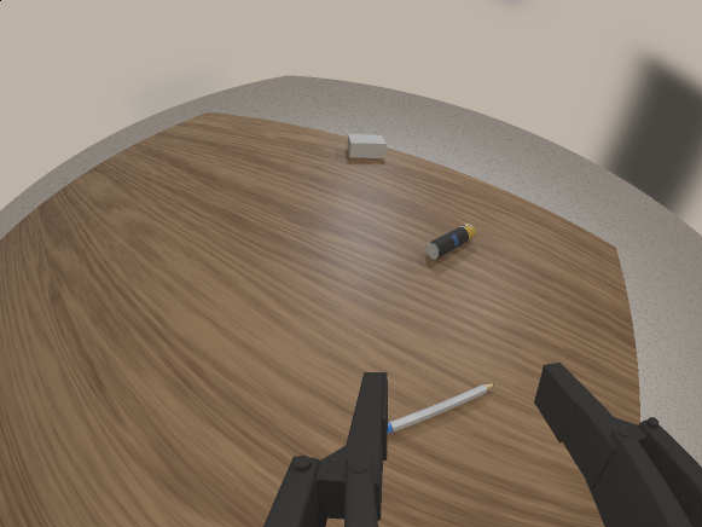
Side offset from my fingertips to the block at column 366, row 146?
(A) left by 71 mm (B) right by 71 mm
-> (A) left by 71 mm
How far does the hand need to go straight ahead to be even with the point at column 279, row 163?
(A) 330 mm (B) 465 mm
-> (A) 330 mm
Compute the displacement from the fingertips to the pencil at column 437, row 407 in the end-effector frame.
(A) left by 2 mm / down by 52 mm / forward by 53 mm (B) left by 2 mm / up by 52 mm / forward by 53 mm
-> (A) left by 2 mm / down by 52 mm / forward by 53 mm
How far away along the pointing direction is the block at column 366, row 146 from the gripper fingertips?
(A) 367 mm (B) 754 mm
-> (A) 367 mm
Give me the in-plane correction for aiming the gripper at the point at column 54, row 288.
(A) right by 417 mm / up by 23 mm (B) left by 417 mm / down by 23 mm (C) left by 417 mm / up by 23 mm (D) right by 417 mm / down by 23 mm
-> (C) left by 417 mm / up by 23 mm
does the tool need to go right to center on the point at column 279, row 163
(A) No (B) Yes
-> (A) No
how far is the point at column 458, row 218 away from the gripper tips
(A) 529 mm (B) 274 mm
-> (B) 274 mm
